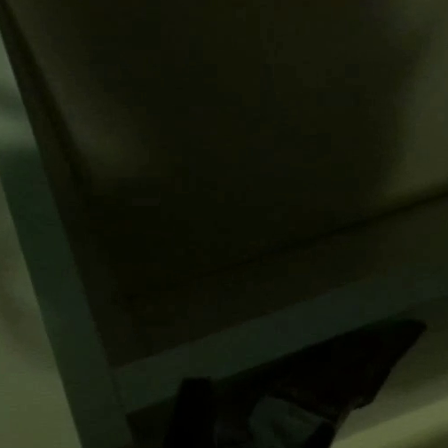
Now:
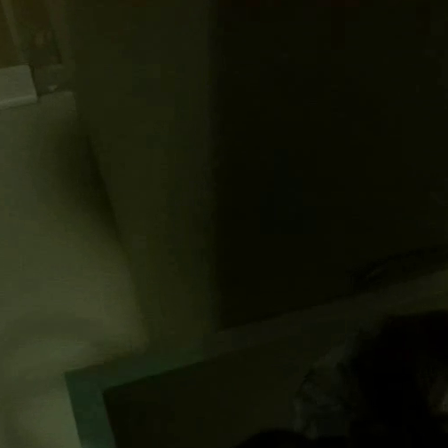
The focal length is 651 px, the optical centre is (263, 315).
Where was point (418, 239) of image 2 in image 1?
out of view
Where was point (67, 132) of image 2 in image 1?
out of view
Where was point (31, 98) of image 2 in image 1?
out of view
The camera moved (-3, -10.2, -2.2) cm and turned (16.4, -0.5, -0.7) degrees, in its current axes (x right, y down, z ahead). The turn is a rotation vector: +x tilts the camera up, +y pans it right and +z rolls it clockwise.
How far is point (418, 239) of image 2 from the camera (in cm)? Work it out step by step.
Same point in image 1: out of view, so can't triangulate
Depth by eye: about 29.7 cm
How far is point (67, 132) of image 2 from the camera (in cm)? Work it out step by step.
Same point in image 1: out of view, so can't triangulate
Depth by eye: about 91.6 cm
